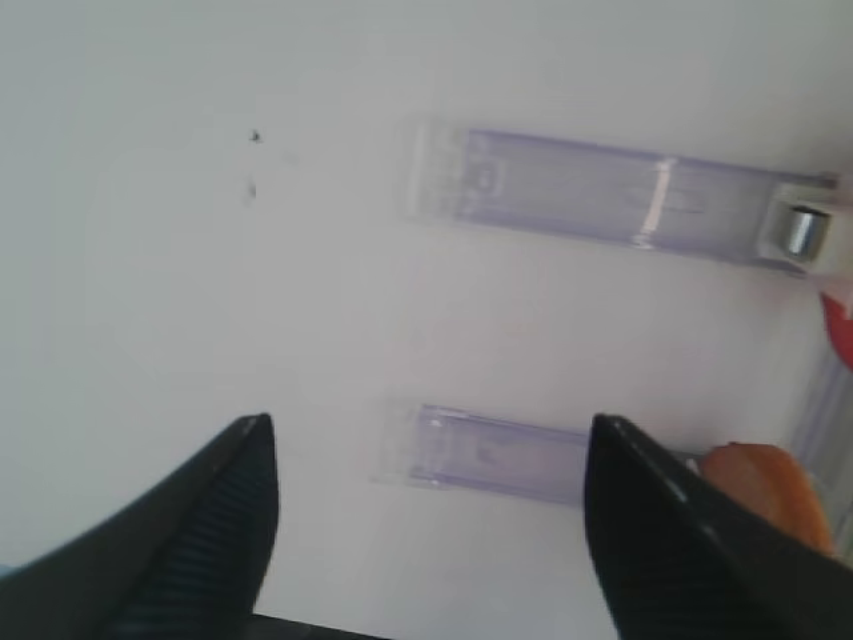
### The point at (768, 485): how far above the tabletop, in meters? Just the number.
0.059

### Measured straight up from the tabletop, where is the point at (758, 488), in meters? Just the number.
0.056

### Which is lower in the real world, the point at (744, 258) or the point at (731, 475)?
point at (744, 258)

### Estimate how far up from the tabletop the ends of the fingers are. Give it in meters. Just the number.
0.137

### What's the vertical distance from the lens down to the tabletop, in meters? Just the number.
0.243

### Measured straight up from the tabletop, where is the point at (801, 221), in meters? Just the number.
0.026

